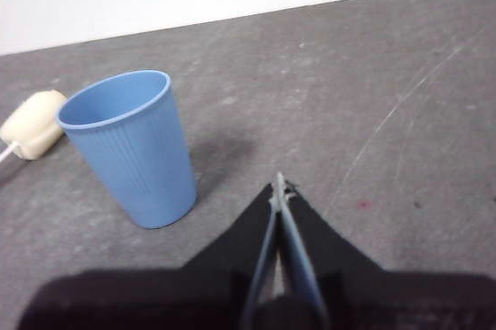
Looking down from my wrist, is the ribbed blue cup off to my left? -> Yes
Moving forward 29 centimeters along where it's aimed, does the hand stay short of the ribbed blue cup? -> No
